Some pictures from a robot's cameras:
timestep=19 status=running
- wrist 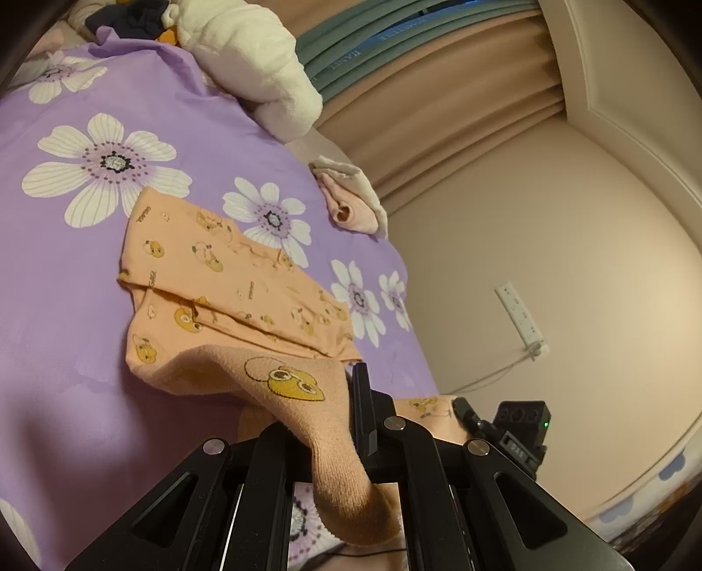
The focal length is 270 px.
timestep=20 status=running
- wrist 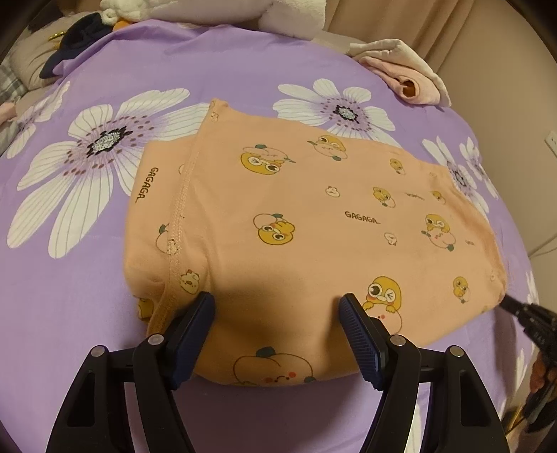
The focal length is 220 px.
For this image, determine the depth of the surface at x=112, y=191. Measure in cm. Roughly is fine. approximately 14 cm
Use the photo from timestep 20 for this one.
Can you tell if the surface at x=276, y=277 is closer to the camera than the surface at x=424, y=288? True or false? true
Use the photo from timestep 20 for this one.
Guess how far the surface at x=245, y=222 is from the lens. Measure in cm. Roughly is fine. approximately 14 cm
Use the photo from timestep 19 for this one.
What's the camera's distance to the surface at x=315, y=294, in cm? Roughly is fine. approximately 49 cm
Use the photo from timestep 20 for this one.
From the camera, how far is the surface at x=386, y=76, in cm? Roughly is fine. approximately 40 cm
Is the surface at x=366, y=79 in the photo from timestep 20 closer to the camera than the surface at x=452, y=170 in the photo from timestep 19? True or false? true
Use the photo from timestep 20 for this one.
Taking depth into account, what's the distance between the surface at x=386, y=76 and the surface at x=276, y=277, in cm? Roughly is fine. approximately 56 cm
